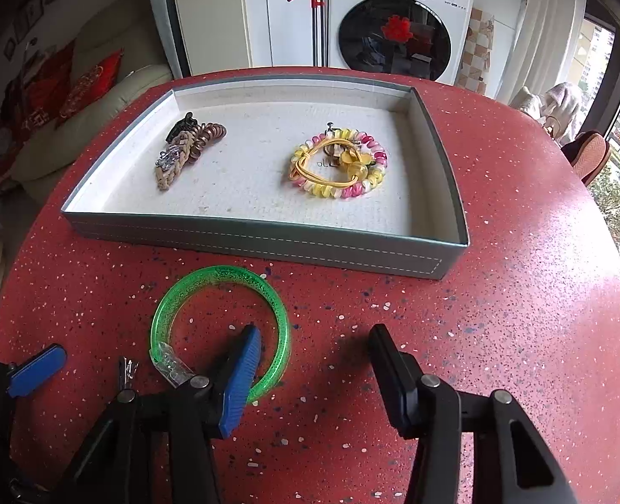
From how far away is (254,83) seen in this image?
244mm

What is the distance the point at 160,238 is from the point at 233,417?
0.12 meters

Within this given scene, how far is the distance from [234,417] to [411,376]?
0.06m

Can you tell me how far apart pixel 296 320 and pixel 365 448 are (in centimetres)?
7.5

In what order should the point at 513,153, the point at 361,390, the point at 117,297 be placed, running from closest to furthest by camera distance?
the point at 361,390, the point at 117,297, the point at 513,153

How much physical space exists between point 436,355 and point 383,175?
0.12 metres

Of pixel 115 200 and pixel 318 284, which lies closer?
pixel 318 284

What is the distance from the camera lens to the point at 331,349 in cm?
12.2

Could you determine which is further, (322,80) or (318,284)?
(322,80)

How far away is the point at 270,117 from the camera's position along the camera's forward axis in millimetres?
237

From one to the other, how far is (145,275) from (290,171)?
0.13 m

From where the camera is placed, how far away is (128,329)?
0.13 meters

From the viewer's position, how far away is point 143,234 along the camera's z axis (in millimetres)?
144

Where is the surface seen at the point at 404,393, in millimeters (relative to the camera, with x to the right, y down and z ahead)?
(29, 43, 68)

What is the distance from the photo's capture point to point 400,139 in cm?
21.2

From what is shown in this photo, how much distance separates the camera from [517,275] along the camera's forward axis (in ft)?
0.46

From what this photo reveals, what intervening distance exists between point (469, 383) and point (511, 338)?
0.141 feet

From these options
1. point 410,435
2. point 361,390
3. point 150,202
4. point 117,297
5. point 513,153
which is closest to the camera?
point 410,435

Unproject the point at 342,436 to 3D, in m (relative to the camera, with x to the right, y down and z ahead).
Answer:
(0.015, 0.085, 0.098)

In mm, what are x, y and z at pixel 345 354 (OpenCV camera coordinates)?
(17, 50, 120)

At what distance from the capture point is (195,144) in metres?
0.18

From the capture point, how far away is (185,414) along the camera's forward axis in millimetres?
58
